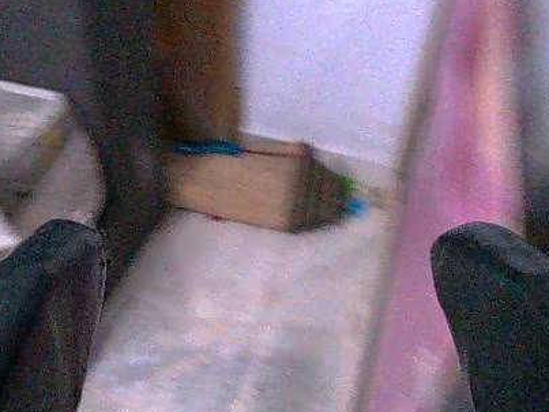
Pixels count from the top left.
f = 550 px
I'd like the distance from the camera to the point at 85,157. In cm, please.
82.5 centimetres

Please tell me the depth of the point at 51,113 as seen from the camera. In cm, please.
78.6 centimetres

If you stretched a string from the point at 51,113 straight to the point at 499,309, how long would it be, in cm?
80.4 centimetres

